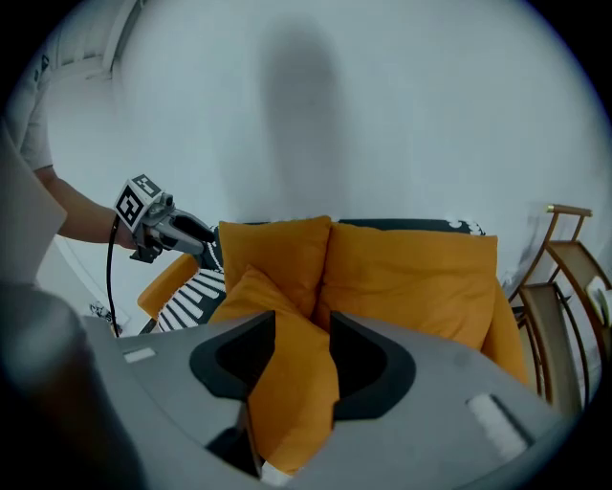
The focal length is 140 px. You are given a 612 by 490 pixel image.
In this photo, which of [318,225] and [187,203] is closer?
[318,225]

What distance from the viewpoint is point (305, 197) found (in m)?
0.504

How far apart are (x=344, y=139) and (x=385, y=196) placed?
20.9 cm

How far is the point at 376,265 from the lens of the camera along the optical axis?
334mm

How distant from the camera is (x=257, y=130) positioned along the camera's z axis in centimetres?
41.1

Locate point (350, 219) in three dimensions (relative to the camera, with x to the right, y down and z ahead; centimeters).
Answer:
(15.8, -8.4, 48.8)

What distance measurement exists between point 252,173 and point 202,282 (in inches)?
30.40

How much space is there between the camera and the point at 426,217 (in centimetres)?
37.4

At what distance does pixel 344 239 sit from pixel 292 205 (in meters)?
0.261

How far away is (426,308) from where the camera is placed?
0.867 ft

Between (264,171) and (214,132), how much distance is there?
0.303 meters

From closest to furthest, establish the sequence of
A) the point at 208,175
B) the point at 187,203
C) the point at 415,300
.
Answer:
1. the point at 415,300
2. the point at 208,175
3. the point at 187,203

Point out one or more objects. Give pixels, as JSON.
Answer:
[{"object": "cushion", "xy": [293, 383]}]

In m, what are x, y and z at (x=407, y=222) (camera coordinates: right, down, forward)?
(0.328, -0.068, 0.403)

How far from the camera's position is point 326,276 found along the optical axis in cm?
41.3

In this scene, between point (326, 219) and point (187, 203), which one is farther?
point (187, 203)

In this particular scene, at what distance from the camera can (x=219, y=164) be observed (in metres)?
0.547

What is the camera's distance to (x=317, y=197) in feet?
1.600
